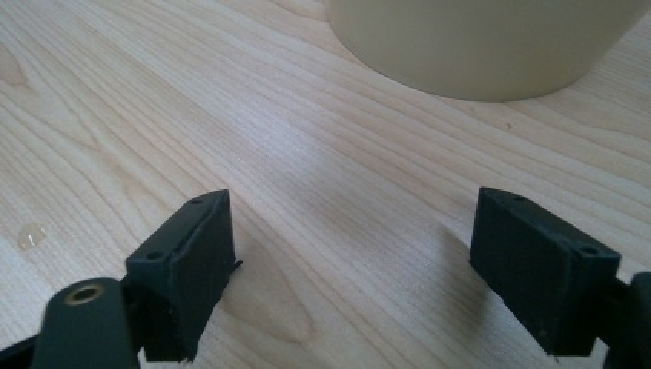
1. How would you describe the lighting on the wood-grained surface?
The surface is lit by soft, diffuse light, with a gentle bright sheen and faint shadows near the jaws.
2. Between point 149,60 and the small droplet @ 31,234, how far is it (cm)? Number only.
8.4
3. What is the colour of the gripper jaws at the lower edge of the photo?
The gripper jaws are black.
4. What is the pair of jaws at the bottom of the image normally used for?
The pair of jaws is normally used for grasping and holding objects.
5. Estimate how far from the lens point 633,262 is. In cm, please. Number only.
10.3
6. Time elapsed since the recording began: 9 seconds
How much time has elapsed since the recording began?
The elapsed time since the recording began is 9 seconds.
